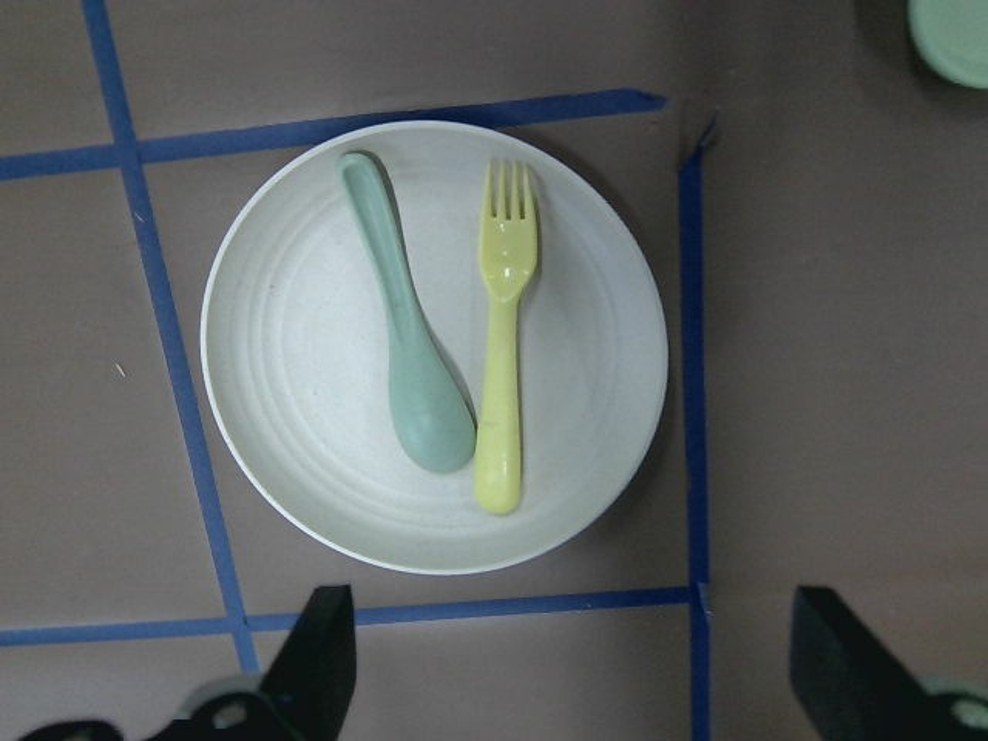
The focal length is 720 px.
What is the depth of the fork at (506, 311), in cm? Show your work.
Real span ≈ 16.0 cm
Edges: (502, 513), (510, 163)
Apparent span = sqrt((510 - 502)^2 + (513 - 163)^2) = 350 px
Distance = focal length * real span / apparent span = 720 * 16.0 / 350 = 32.9 cm
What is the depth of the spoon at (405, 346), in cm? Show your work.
Real span ≈ 14.9 cm
Edges: (340, 164), (450, 472)
Apparent span = sqrt((450 - 340)^2 + (472 - 164)^2) = 327 px
Distance = focal length * real span / apparent span = 720 * 14.9 / 327 = 32.8 cm
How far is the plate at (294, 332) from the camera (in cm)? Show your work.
Real span ≈ 20.4 cm
Edges: (201, 348), (666, 348)
Apparent span = 666 - 201 = 465 px
Distance = focal length * real span / apparent span = 720 * 20.4 / 465 = 31.6 cm
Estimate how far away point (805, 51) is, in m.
0.292
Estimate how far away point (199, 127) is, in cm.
30.6
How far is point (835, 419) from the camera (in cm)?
33.7
